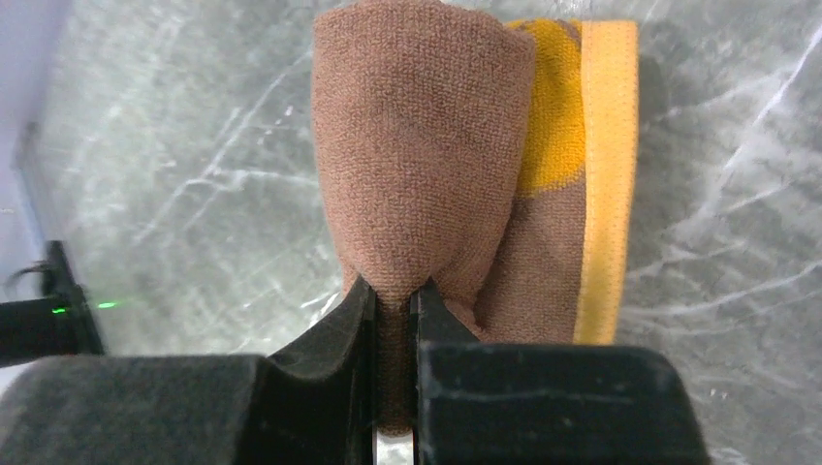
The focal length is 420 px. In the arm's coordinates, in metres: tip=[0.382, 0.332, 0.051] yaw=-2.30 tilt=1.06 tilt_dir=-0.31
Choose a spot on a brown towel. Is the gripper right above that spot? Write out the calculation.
Brown towel: at (422, 145)
Going straight down, the gripper lands at: (459, 277)
Gap right in the image ≈ 0.024 m, after correcting for the viewing angle (in raw pixels, the point is left of the landing spot)
Gap up in the image ≈ 0.041 m
Image right, in the arm's axes = (cos(yaw), sin(yaw)) = (cos(-2.30), sin(-2.30)) = (-0.666, -0.746)
Image up, in the arm's axes = (-sin(yaw), cos(yaw)) = (0.746, -0.666)
Move = gap right × image right + gap up × image up = 0.024 × (-0.666, -0.746) + 0.041 × (0.746, -0.666) = (0.015, -0.045) m
New position = tip + move = (0.382, 0.332) + (0.015, -0.045) = (0.397, 0.287) m
Distance to move = √(0.015² + (-0.045)²) = 0.047 m
Lined up (within 0.02 m)? 0.047 ≥ 0.02, so no
